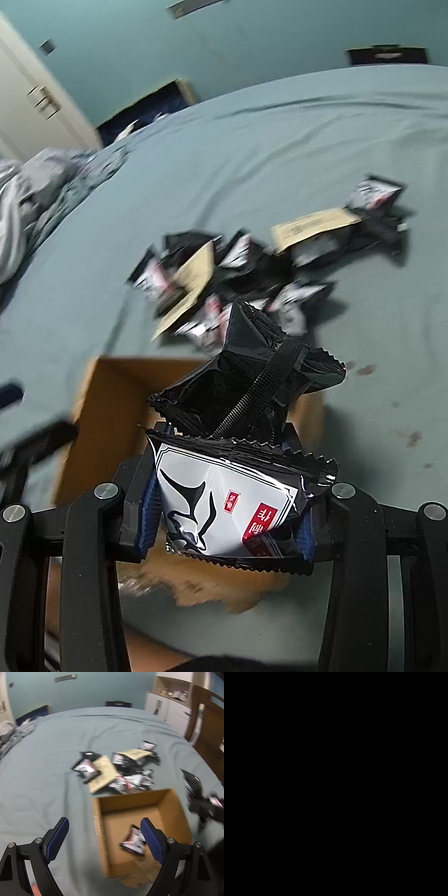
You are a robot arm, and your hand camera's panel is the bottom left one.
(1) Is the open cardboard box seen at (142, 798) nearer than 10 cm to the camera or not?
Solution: no
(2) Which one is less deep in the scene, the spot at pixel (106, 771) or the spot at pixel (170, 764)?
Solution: the spot at pixel (106, 771)
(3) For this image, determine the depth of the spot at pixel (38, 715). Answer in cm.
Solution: 111.7 cm
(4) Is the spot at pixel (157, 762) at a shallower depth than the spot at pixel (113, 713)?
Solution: yes
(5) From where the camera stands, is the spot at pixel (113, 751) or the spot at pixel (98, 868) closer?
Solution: the spot at pixel (98, 868)
